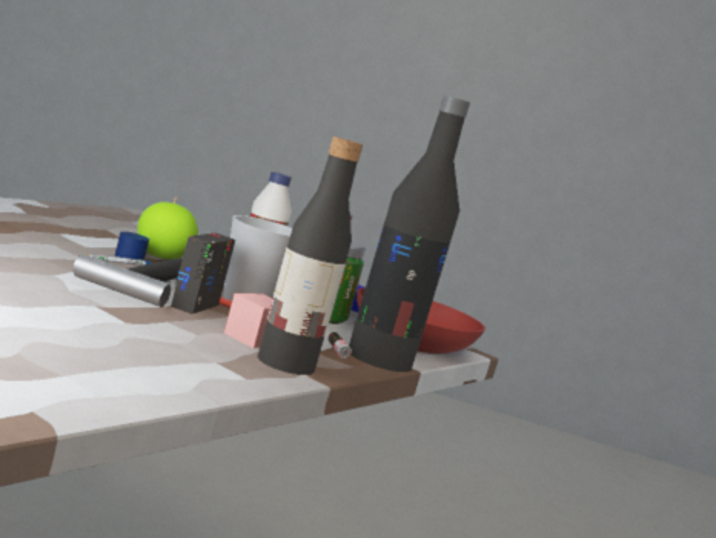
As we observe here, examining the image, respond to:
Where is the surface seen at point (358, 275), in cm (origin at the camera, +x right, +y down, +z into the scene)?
(0.0, 0.9, 115.0)

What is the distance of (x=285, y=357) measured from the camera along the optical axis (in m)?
0.890

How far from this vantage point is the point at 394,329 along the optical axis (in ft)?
3.283

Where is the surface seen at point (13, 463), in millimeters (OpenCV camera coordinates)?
(-221, 125, 575)

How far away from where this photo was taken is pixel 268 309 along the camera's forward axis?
94.0 cm

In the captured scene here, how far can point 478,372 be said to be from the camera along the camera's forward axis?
118.5 cm

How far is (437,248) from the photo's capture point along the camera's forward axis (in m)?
0.993

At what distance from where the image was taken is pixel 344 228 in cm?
88.2

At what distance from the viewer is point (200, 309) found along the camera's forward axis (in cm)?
101.9

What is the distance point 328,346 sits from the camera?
3.393 feet

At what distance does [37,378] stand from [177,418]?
0.112 metres

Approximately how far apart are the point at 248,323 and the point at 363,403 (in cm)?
14.5

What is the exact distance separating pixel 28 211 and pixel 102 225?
11.0cm

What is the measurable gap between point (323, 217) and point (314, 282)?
62mm

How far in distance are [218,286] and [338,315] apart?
168 mm

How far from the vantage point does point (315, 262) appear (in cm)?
87.4

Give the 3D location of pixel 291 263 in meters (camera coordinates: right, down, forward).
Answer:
(-0.065, -0.005, 0.883)
